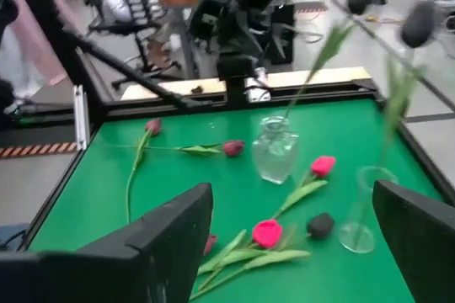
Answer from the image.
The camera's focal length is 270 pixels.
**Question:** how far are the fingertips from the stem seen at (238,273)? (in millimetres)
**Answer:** 339

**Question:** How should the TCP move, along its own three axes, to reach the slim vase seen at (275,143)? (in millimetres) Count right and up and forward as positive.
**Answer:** (9, -98, 343)

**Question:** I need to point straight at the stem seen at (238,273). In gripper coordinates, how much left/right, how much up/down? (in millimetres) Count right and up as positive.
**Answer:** (-50, -256)

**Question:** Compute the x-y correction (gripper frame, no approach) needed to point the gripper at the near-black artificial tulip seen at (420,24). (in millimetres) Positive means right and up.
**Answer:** (145, 77)

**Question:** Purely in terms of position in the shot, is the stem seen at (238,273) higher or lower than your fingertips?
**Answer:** Lower.

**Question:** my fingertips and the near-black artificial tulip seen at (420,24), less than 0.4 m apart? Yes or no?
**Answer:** Yes.

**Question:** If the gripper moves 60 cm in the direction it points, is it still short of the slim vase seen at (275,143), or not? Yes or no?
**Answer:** No.

